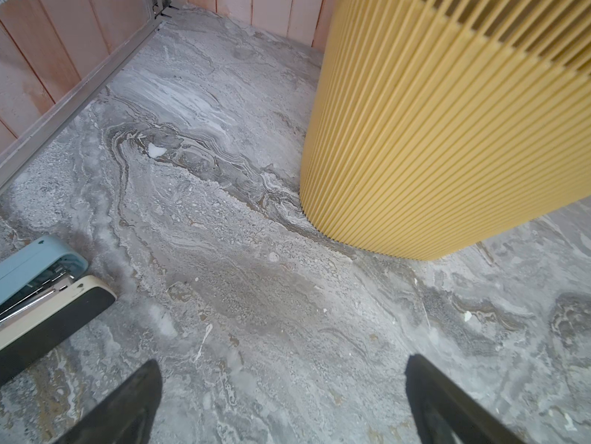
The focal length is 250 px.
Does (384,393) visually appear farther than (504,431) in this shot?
Yes

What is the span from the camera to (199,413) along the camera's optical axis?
18.5 centimetres

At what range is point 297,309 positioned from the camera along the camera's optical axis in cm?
23.7

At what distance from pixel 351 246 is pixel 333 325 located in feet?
0.27

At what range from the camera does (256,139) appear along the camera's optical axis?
12.76 inches

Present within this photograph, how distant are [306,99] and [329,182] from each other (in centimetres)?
21.2

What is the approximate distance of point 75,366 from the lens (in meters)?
0.18

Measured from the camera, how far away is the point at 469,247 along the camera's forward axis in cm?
31.7

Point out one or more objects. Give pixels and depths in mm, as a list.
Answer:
- stapler (12, 292): 165 mm

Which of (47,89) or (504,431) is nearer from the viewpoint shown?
(504,431)

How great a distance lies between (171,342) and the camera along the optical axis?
7.97 inches

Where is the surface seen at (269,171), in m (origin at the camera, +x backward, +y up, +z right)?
(-0.304, 0.056, -0.033)

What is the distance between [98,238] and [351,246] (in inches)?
10.05

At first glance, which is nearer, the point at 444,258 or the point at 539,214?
the point at 539,214

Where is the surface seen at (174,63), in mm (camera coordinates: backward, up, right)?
(-356, 213, -175)

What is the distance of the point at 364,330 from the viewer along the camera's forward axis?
24.2 centimetres

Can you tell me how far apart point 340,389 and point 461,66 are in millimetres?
226

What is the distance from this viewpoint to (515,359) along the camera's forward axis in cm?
26.3
